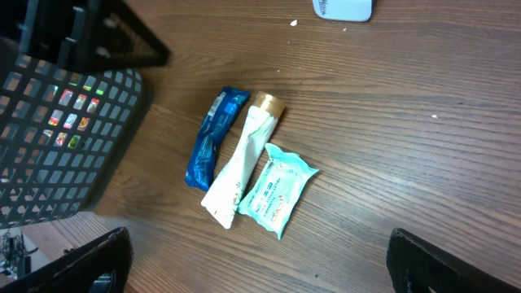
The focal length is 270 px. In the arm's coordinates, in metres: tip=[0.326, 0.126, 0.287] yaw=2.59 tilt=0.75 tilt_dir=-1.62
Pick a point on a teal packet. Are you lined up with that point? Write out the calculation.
Teal packet: pixel (269, 203)
Going straight down, the gripper lands at: (347, 213)
Offset right in the picture ≈ -0.104 m
Offset up in the picture ≈ 0.014 m
Picture right, in the arm's axes = (cos(yaw), sin(yaw)) = (cos(2.59), sin(2.59)) = (-0.852, 0.524)
Picture up, in the arm's axes = (-sin(yaw), cos(yaw)) = (-0.524, -0.852)
Move = offset right · picture right + offset up · picture up = -0.104 · (-0.852, 0.524) + 0.014 · (-0.524, -0.852) = (0.081, -0.066) m
New position = tip + move = (0.326, 0.126) + (0.081, -0.066) = (0.407, 0.060) m
Length of the move = √(0.081² + (-0.066)²) = 0.104 m
Lined up (within 0.02 m)? 0.104 ≥ 0.02, so no
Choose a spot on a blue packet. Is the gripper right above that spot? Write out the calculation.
Blue packet: pixel (232, 98)
Going straight down, the gripper lands at: (347, 213)
Offset right in the picture ≈ -0.173 m
Offset up in the picture ≈ 0.188 m
Picture right, in the arm's axes = (cos(yaw), sin(yaw)) = (cos(2.59), sin(2.59)) = (-0.852, 0.524)
Picture up, in the arm's axes = (-sin(yaw), cos(yaw)) = (-0.524, -0.852)
Move = offset right · picture right + offset up · picture up = -0.173 · (-0.852, 0.524) + 0.188 · (-0.524, -0.852) = (0.049, -0.251) m
New position = tip + move = (0.326, 0.126) + (0.049, -0.251) = (0.375, -0.125) m
Length of the move = √(0.049² + (-0.251)²) = 0.256 m
Lined up (within 0.02 m)? 0.256 ≥ 0.02, so no
